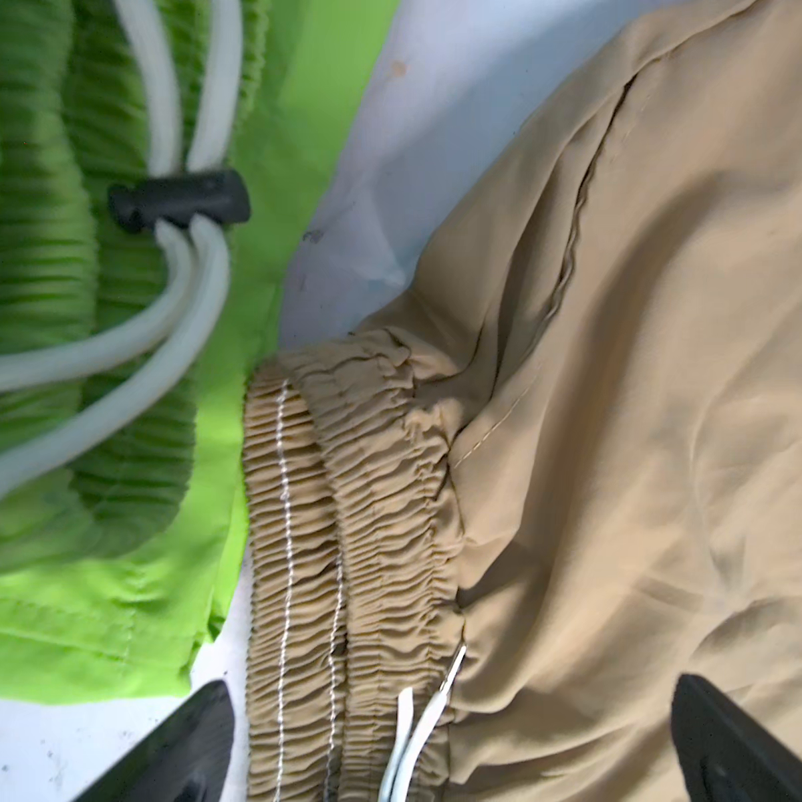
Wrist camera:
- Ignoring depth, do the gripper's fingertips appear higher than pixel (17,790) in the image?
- Yes.
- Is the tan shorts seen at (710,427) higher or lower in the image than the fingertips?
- Higher.
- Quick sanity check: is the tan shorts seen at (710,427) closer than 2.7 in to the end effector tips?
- No.
